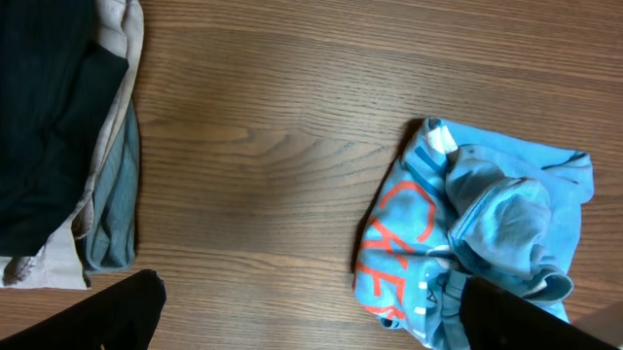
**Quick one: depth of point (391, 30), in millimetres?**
approximately 296 mm

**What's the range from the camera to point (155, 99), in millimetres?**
approximately 289 mm

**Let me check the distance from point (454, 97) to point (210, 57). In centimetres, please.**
approximately 23.6 cm

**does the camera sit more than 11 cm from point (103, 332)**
no

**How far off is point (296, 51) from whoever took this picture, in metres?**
approximately 0.292 m

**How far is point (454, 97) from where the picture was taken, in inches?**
approximately 12.2 in

